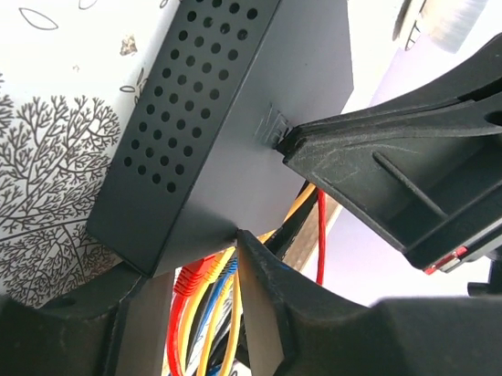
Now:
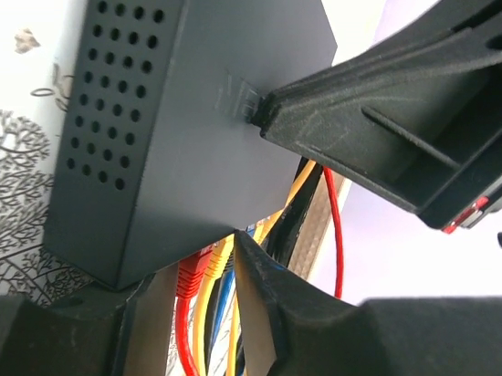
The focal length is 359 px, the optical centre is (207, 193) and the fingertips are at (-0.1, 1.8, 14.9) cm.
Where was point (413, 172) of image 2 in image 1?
[406, 215]
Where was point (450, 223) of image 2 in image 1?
[431, 265]
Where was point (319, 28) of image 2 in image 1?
[344, 73]
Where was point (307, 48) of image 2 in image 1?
[331, 89]
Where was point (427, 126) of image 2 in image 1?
[425, 177]
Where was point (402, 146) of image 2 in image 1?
[400, 191]
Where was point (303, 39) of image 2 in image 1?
[331, 81]
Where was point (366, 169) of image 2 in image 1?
[366, 205]
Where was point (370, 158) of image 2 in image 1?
[371, 196]
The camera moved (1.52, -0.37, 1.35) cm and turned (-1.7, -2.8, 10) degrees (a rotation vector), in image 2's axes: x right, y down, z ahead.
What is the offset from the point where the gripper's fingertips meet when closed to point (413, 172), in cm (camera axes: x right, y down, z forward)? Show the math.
Same point in image 1: (406, 215)
Lens distortion: small
Without the rotation = (406, 215) rotated by (1.7, 2.8, -10) degrees = (429, 167)
Parallax in x = 429 - 413 = 16 px
Pixels from centre = 429 - 207 = 222 px
Depth = (focal length * move right - pixels from centre * move ahead) / parallax = (359 * 1.52 - 222 * 1.35) / 16 = (545.68 - 299.7) / 16 = 245.98 / 16 = 15.4 cm
Right of the camera: about 9.0 cm
Down from the camera: about -0.9 cm
Offset = (right, down, depth) - fingertips = (9.0, -0.9, 15.4) - (-0.1, 1.8, 14.9) = (9.1, -2.7, 0.5) cm
Between the fingers? no
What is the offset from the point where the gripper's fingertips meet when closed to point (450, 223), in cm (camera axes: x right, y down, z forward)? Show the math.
Same point in image 1: (431, 265)
Lens distortion: small, but there's too little parallax to triangulate reliably
Depth by eye: about 13.8 cm
Right of the camera: about 9.5 cm
Down from the camera: about 1.2 cm
Offset = (right, down, depth) - fingertips = (9.5, 1.2, 13.8) - (-0.1, 1.8, 14.9) = (9.6, -0.6, -1.1) cm
Between the fingers? no
